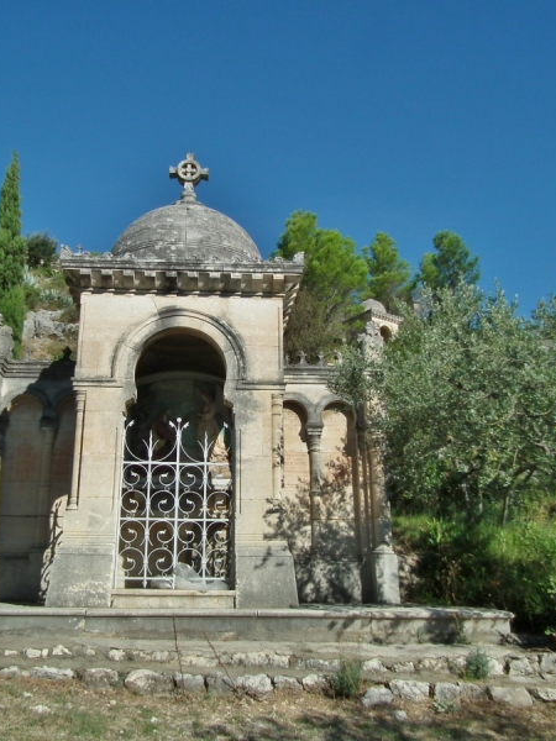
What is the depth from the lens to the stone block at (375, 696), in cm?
695.7
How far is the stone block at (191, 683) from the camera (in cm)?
704.3
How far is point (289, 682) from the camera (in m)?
7.16
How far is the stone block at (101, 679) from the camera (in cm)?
711.3
